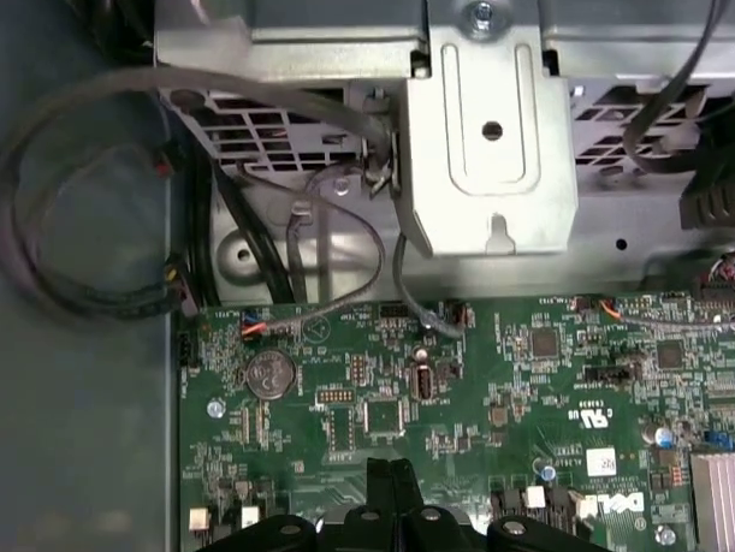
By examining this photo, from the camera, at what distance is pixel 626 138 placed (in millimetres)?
167

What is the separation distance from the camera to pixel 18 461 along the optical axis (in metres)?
0.108

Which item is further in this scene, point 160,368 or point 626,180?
point 626,180

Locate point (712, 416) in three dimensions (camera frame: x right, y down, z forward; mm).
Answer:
(157, 64, 214)

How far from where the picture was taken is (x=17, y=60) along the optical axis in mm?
114

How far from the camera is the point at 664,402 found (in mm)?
214

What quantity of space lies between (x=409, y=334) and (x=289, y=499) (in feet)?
0.289

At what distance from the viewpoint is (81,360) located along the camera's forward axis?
13.6 cm

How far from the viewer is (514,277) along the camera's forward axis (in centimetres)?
23.1

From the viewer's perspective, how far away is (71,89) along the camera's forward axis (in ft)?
0.332

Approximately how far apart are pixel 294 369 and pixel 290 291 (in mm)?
38

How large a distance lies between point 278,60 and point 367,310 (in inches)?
4.37

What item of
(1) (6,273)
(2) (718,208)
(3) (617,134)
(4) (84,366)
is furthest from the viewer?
(3) (617,134)

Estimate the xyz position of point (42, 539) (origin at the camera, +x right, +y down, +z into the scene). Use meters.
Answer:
(-0.081, 0.066, 0.116)

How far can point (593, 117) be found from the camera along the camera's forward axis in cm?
17.3

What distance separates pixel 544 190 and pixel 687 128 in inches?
3.74

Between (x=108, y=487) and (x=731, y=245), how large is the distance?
29.1 centimetres

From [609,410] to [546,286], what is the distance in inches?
2.45

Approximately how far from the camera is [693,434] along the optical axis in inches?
8.40

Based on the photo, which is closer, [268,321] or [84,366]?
[84,366]

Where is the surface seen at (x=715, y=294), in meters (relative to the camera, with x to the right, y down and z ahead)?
(0.158, 0.008, 0.215)

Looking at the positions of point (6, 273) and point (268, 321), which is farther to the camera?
point (268, 321)

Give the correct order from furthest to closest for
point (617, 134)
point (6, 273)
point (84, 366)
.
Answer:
point (617, 134) → point (84, 366) → point (6, 273)
